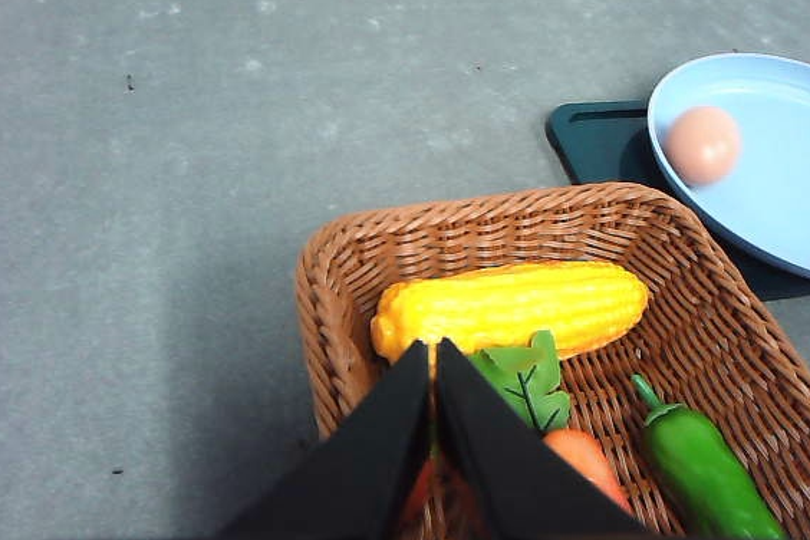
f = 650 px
Would the centre of the photo get closer to the egg located at [704, 137] if the egg located at [704, 137] were nudged slightly rightward? Format: JSON -> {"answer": "no"}
Which side, right or left, should the arm veer to avoid clipping the green pepper located at [704, 478]? Format: JSON -> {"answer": "left"}
Which side edge of the image, left or right, would the wicker basket located at [707, 342] reach first if pushed sideways along the shortest route out? Format: JSON -> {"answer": "right"}
